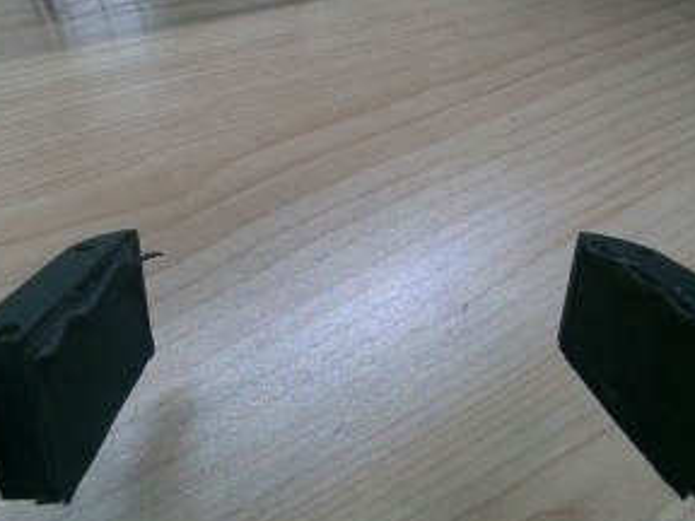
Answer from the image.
I'd like to know which is nearer the camera: the spot at (430, 370) or the spot at (25, 18).
=> The spot at (430, 370).
From where this photo was taken, how far away is the spot at (657, 22), in metres?
=> 0.249 meters.
Which of the two, the spot at (604, 34) or the spot at (220, 317), is further from the camera?
=> The spot at (604, 34).
Is the spot at (606, 61) nearer to the camera than the spot at (264, 143), or the other way round?
=> The spot at (264, 143).
Can you measure the spot at (220, 317) to the spot at (430, 370), in metres?
=> 0.057 meters.
